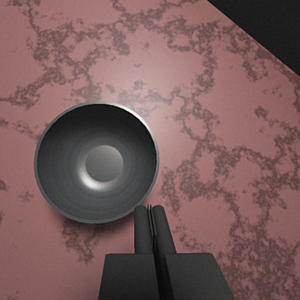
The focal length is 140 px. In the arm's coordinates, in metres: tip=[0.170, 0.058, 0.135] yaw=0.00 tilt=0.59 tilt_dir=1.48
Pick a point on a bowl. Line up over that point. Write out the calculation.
Bowl: pixel (96, 162)
Where the gripper would land: (138, 205)
Gap right in the picture ≈ -0.051 m
Gap up in the picture ≈ 0.049 m
Picture right, in the arm's axes = (cos(yaw), sin(yaw)) = (cos(0.00), sin(0.00)) = (1.000, 0.000)
Picture up, in the arm's axes = (-sin(yaw), cos(yaw)) = (0.000, 1.000)
Move = gap right × picture right + gap up × picture up = -0.051 × (1.000, 0.000) + 0.049 × (0.000, 1.000) = (-0.051, 0.049) m
New position = tip + move = (0.170, 0.058) + (-0.051, 0.049) = (0.119, 0.107) m
Length of the move = √((-0.051)² + 0.049²) = 0.071 m
Lined up to begin with (within 0.02 m)? 0.071 ≥ 0.02, so no
